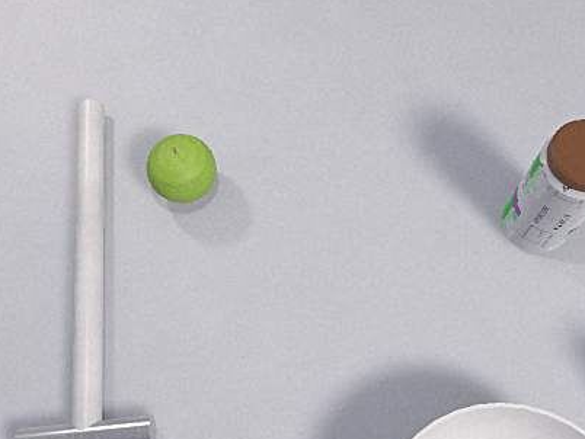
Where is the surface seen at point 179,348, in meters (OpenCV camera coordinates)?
(-0.100, 0.115, 0.584)

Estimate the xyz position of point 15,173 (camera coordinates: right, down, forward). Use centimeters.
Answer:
(-27.5, -4.5, 66.1)

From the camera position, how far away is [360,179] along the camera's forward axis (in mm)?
649

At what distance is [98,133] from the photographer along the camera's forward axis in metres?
0.653

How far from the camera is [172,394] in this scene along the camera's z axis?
1.863ft

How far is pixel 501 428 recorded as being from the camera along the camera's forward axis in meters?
0.511

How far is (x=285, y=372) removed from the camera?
573 millimetres

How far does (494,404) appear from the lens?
1.594 ft

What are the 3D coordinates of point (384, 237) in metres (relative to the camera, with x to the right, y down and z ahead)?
(0.087, 0.017, 0.623)

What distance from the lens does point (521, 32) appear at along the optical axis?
715 mm

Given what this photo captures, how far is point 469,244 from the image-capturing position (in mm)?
618

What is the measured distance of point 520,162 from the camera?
2.138 ft
